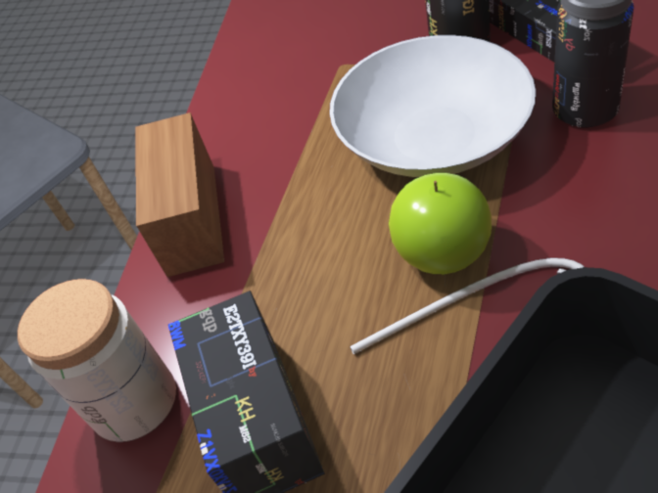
Input: Estimate the distance that separates the box at pixel (243, 400) and the bowl at pixel (433, 105).
1) 1130 mm 2) 657 mm 3) 382 mm
Output: 3
Input: Range to the jar at pixel (97, 359)?
1) 480 mm 2) 269 mm
Output: 1
Input: Compute the depth of point (398, 215) in camera coordinates.
1) 282 mm 2) 564 mm 3) 71 mm 4) 141 mm
Output: 2
Input: Quick one: depth of the bowl at pixel (433, 105)?
1) 501 mm 2) 726 mm 3) 346 mm
Output: 2
Input: Is the separation between the box at pixel (243, 400) and the camera under 800 mm?
1) Yes 2) No
Output: 1
Input: Now determine: point (387, 73) or point (116, 381), which is farther from the camera?
1) point (116, 381) 2) point (387, 73)
Output: 2
